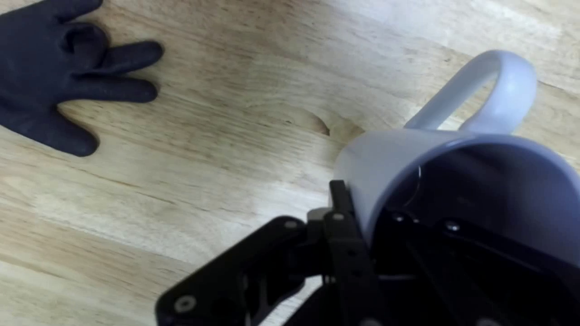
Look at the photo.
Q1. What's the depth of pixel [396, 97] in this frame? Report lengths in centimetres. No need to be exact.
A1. It's roughly 29 cm from the lens.

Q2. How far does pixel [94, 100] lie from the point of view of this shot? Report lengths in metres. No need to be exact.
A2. It's about 0.28 m away.

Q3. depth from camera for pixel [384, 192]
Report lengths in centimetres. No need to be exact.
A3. It's about 12 cm away.

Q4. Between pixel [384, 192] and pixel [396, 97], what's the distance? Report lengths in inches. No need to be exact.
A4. Roughly 7 in in a straight line.

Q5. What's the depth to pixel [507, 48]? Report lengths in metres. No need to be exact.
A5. Estimated at 0.28 m.

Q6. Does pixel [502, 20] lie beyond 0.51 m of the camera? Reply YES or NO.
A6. NO

